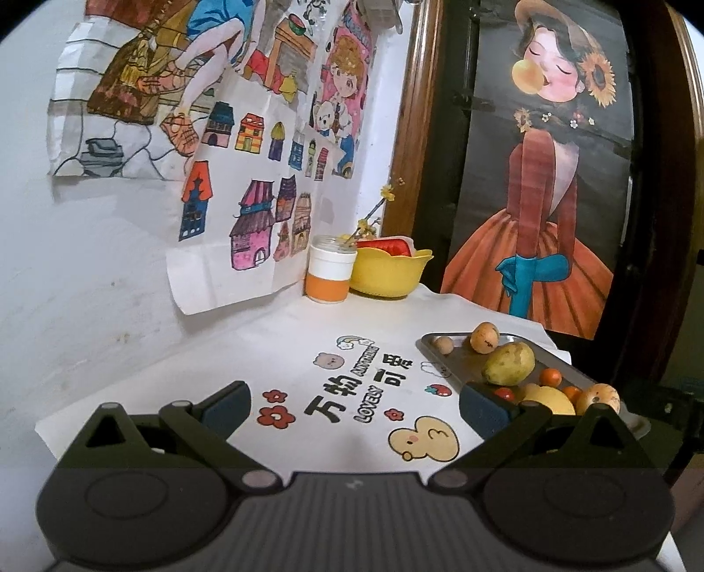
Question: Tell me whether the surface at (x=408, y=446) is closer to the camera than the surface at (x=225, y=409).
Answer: No

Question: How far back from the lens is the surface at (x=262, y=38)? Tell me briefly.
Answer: About 27.6 cm from the camera.

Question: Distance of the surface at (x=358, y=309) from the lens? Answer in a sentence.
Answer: It's about 56.9 cm away.

